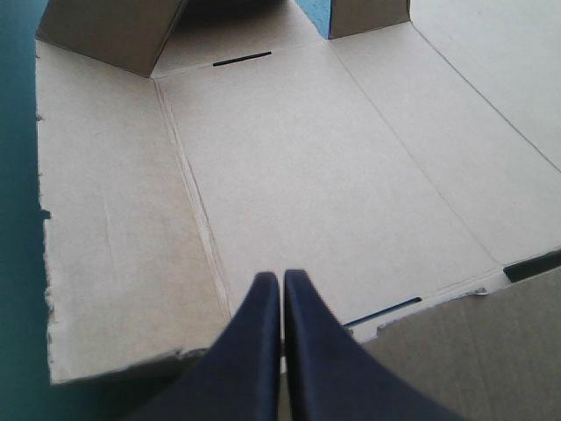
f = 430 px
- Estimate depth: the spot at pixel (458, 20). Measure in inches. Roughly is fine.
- 19 in
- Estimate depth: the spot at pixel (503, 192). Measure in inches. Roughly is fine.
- 13 in
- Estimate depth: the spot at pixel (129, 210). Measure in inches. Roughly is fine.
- 11 in
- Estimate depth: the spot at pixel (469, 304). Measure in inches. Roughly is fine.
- 8 in
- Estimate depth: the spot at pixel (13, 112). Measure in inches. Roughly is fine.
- 15 in
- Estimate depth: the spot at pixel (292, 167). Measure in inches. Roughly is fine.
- 14 in
